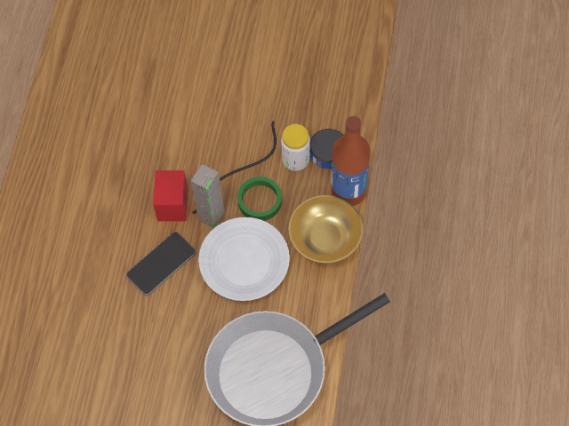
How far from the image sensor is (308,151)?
8.401 feet

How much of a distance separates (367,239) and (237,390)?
1.205 metres

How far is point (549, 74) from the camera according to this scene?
12.287 feet

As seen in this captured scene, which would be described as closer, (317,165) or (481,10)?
(317,165)

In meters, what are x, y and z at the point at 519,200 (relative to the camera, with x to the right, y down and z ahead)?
(0.702, -0.038, 3.564)

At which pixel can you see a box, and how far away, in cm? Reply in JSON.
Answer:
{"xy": [207, 195], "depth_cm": 240.7}

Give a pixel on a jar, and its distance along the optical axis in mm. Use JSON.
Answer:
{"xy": [295, 147], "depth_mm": 2509}

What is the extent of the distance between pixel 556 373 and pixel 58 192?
60.52 inches

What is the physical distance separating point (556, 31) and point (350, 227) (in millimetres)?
1597

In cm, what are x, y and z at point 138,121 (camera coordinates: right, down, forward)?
(-32.7, -20.6, 266.8)

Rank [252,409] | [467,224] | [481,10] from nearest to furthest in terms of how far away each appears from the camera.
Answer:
[252,409] → [467,224] → [481,10]

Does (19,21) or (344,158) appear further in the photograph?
(19,21)

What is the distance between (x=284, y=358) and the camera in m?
2.423

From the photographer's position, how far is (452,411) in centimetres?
329.6

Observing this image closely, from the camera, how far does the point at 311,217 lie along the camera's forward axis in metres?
2.548

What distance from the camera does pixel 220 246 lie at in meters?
2.527

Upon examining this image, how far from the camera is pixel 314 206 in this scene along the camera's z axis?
8.342 feet

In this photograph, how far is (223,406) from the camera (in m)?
2.350

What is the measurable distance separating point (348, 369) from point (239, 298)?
38.13 inches
